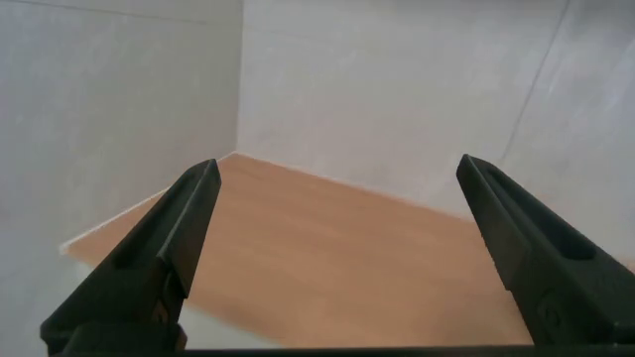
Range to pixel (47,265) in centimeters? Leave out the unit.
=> 57.0
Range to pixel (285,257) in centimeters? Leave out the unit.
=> 63.7
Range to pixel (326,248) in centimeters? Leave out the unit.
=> 68.4
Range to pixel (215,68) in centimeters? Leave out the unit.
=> 87.5
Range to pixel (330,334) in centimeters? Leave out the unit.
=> 49.3
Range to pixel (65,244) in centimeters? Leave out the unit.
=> 59.3
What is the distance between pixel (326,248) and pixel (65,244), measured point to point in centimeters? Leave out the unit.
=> 49.8
